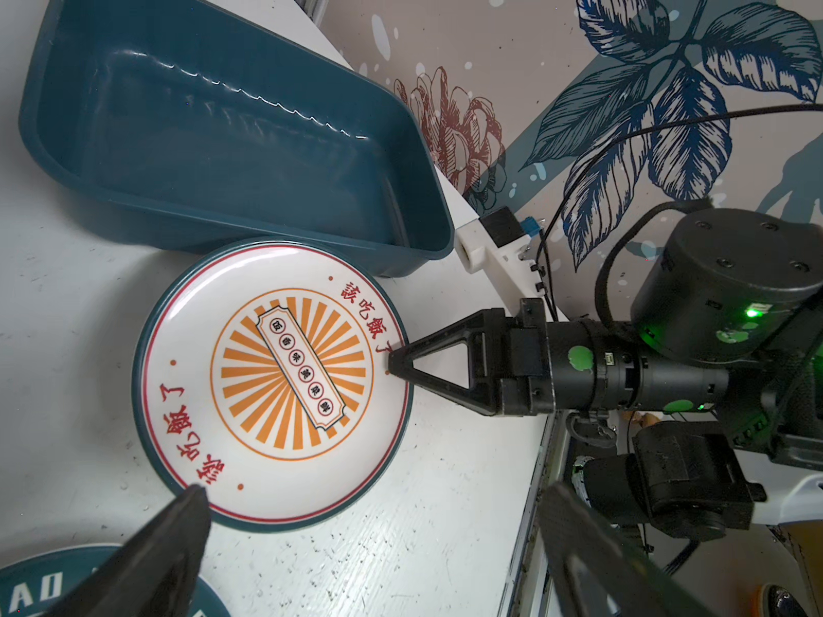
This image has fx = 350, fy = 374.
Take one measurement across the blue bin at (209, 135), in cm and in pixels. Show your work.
Actual size ≈ 36.0 cm
Opposite edges: (22, 104), (428, 155)
Size in the image = √((428 − 22)² + (155 − 104)²) = 409 px
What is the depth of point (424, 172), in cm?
42.1
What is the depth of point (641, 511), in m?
0.346
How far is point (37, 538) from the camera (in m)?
0.182
